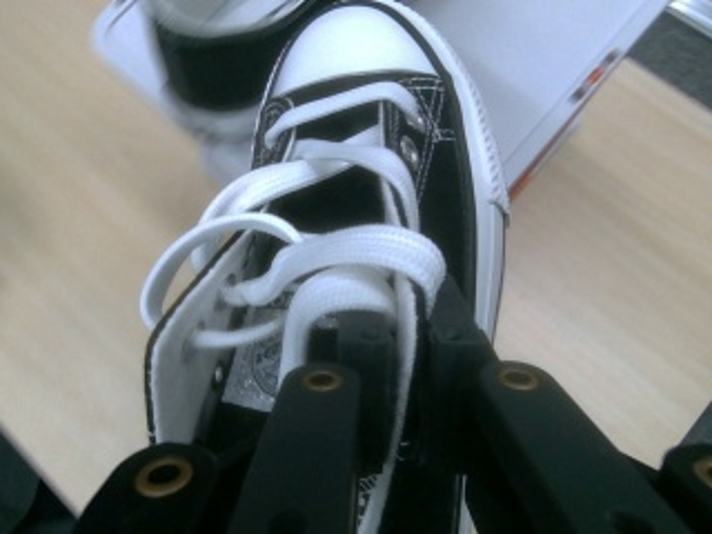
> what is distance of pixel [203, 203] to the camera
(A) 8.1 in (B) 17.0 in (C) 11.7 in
(B)
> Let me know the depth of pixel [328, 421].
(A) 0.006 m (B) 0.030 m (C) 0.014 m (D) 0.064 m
(D)
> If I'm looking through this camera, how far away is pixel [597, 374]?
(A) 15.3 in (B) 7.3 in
(A)
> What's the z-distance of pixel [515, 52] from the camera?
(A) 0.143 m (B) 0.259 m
(B)
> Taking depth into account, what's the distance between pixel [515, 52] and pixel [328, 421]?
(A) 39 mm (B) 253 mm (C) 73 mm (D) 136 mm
(B)
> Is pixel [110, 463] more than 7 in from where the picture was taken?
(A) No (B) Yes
(B)
